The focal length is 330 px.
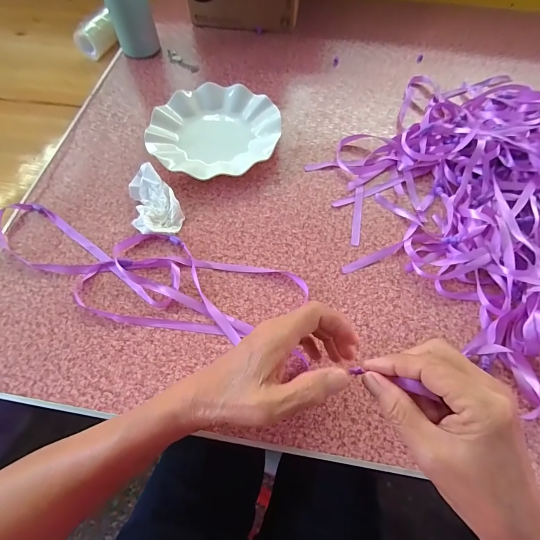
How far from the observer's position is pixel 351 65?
567 mm

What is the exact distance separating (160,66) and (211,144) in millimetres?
214

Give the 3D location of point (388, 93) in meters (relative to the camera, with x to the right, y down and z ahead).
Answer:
(0.190, -0.284, 0.529)

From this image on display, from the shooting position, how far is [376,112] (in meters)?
0.512

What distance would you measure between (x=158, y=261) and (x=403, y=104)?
1.447 feet

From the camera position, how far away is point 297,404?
8.93 inches

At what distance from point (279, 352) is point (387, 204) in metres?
0.278

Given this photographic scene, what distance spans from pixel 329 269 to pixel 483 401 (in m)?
0.213

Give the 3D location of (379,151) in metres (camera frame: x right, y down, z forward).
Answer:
(0.156, -0.169, 0.469)

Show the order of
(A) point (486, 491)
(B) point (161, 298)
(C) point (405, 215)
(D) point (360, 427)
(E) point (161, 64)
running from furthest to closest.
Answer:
(E) point (161, 64) → (C) point (405, 215) → (B) point (161, 298) → (D) point (360, 427) → (A) point (486, 491)

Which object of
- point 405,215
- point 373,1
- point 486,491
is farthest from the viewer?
point 373,1

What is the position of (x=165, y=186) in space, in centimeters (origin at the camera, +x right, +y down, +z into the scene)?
(-13.3, -10.7, 42.1)

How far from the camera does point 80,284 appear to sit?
374 mm

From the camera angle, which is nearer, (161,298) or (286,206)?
(161,298)

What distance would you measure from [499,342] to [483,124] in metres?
0.302

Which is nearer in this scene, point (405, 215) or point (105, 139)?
point (405, 215)

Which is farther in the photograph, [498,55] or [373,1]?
[373,1]

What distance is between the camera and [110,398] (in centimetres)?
32.1

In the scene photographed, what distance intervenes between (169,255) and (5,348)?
191mm

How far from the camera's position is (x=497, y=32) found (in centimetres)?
60.6

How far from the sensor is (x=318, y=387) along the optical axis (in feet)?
0.758

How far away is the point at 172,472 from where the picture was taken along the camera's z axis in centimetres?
43.3

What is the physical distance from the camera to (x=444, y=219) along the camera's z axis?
1.373ft
